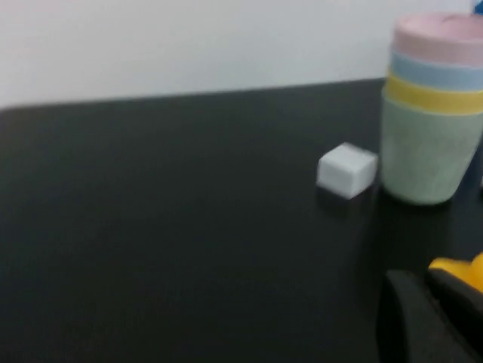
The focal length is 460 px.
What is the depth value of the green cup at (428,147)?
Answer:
13.6 inches
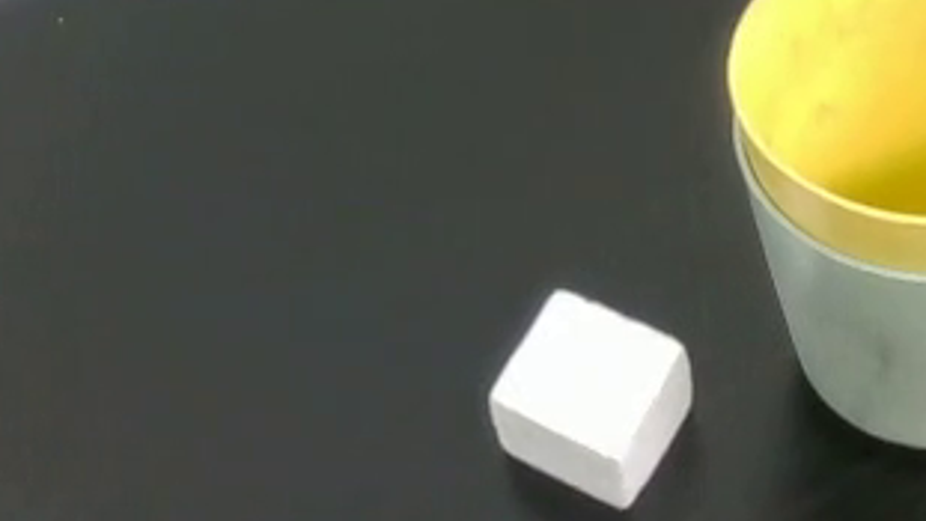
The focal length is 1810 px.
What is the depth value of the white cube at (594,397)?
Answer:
16.5 inches
